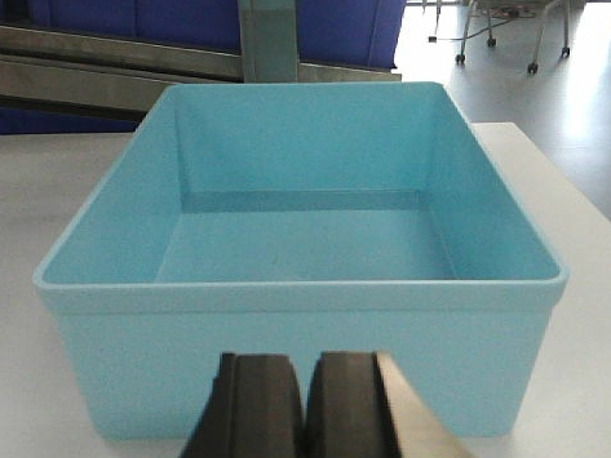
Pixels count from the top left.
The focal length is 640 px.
Q: dist the blue box at (153, 361) to pixel (52, 218), in cm?
A: 30.2cm.
Q: dist pixel (527, 449) to pixel (65, 381), in cm?
A: 26.4cm.
Q: dist pixel (603, 154) to pixel (587, 219), in cm?
A: 178.4cm.
Q: dist pixel (331, 403) to pixel (128, 350), in cm?
A: 23.1cm.
Q: Would you say pixel (52, 218) or the blue box at (153, 361) is farther from the camera?
A: Pixel (52, 218).
Q: Which is closest to the camera between pixel (331, 403) and pixel (587, 219)?
A: Pixel (331, 403).
